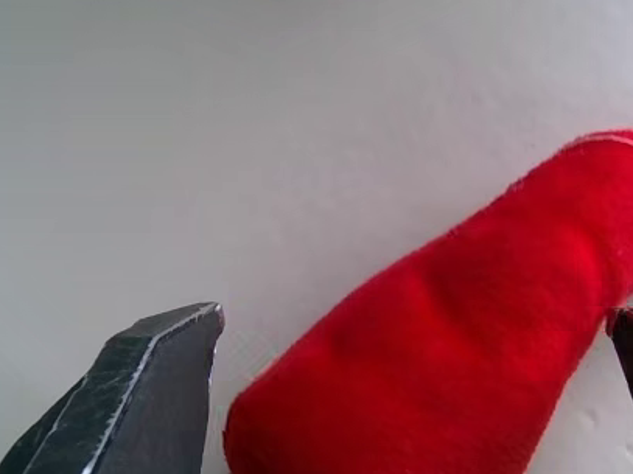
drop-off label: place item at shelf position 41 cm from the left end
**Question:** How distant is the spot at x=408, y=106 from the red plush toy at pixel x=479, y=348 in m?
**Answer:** around 0.081 m

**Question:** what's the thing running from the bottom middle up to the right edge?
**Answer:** a fuzzy red plush item

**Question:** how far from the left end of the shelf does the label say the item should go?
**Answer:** the label says it should go 41 cm from the left end.

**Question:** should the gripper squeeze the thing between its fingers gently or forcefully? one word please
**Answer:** gently

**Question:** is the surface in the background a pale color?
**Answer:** yes, it's pale

